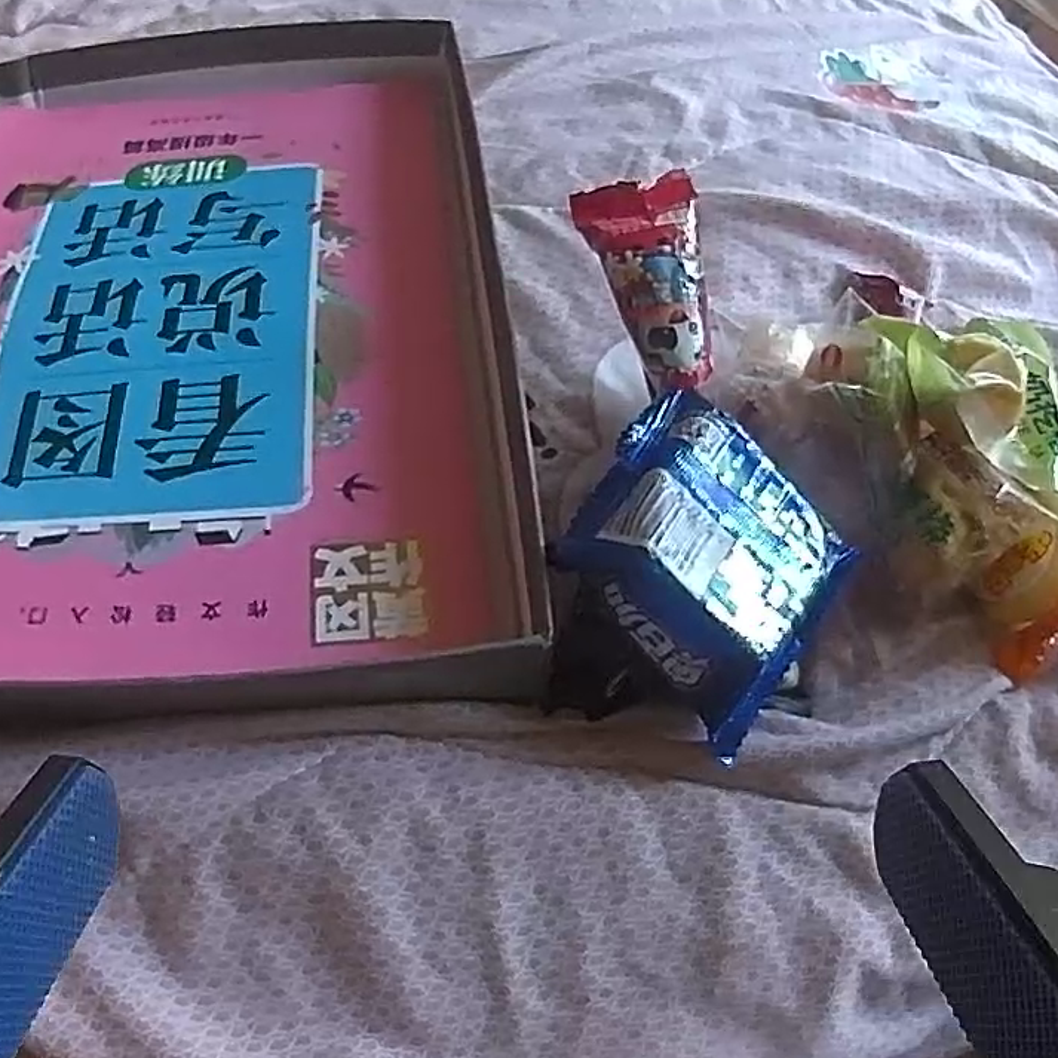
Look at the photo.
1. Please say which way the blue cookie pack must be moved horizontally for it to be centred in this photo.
left
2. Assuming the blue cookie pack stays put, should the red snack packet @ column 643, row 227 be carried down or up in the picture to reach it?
down
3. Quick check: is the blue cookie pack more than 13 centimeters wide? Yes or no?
no
